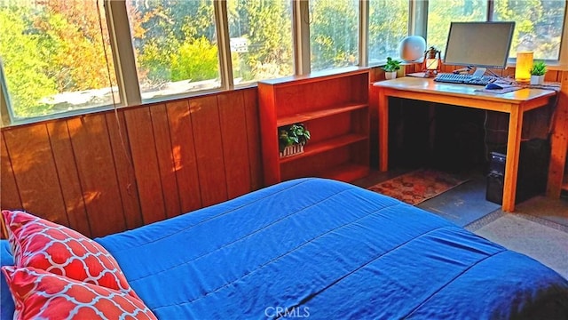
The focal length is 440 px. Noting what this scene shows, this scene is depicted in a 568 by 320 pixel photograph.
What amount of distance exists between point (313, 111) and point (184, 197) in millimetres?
1270

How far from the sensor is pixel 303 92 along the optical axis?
356 centimetres

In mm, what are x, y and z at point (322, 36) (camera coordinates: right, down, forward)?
(323, -1035, 3680)

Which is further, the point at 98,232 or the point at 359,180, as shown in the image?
the point at 359,180

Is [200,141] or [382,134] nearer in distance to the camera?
[200,141]

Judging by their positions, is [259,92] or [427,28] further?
[427,28]

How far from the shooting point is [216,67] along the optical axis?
313 centimetres

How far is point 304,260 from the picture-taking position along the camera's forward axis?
5.05 feet

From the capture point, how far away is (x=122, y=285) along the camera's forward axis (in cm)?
136

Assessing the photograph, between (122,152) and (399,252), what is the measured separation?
192cm

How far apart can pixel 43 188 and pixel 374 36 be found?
2.98 metres

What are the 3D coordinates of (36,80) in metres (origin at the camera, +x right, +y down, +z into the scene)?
(-1.38, -0.44, 2.45)

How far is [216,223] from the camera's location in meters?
1.86

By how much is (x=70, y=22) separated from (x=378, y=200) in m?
1.95

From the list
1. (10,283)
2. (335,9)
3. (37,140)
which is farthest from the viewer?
(335,9)

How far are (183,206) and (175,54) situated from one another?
104 centimetres

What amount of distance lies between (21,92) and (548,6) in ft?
12.4

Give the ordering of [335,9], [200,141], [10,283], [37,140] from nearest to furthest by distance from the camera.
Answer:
[10,283] < [37,140] < [200,141] < [335,9]

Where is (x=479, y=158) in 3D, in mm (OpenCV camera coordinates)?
(1784, -12, 4012)

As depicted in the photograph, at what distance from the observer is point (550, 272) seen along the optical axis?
143 cm

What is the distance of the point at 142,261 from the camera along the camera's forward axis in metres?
1.62

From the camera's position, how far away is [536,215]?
3039 millimetres

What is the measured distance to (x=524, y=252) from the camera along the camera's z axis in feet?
8.46
